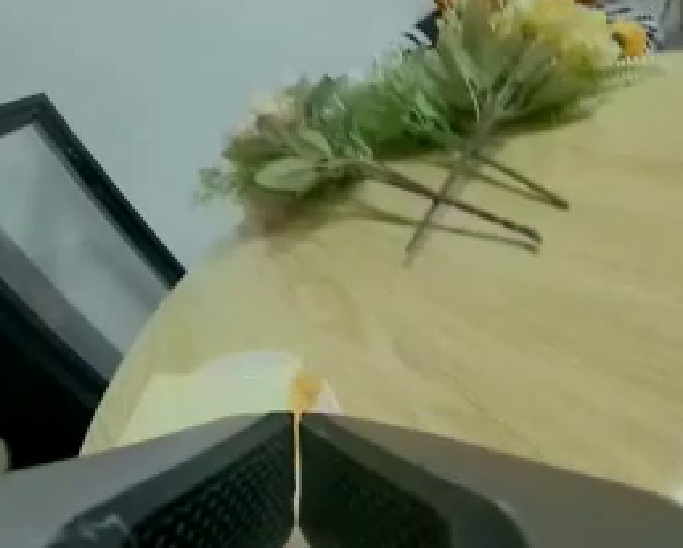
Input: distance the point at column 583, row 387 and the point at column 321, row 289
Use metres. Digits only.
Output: 0.170
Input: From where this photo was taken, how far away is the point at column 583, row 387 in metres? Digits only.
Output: 0.145
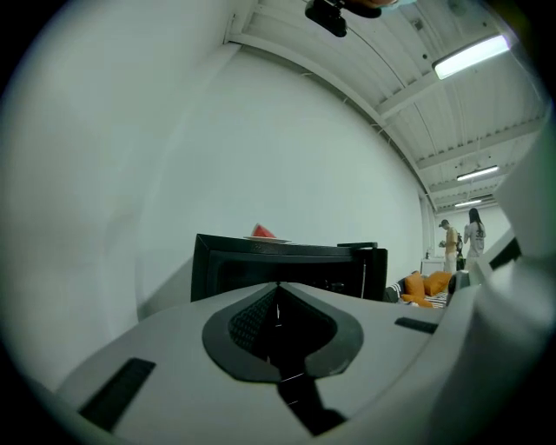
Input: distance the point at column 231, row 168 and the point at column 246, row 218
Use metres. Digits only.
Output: 0.229
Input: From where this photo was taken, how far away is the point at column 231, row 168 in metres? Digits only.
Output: 0.527
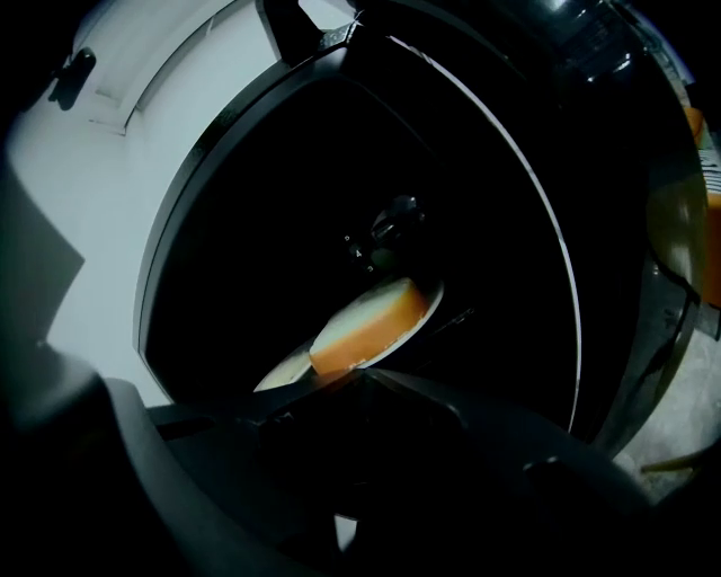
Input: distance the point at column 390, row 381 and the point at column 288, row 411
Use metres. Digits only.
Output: 0.051
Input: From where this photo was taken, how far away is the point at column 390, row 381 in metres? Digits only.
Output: 0.082
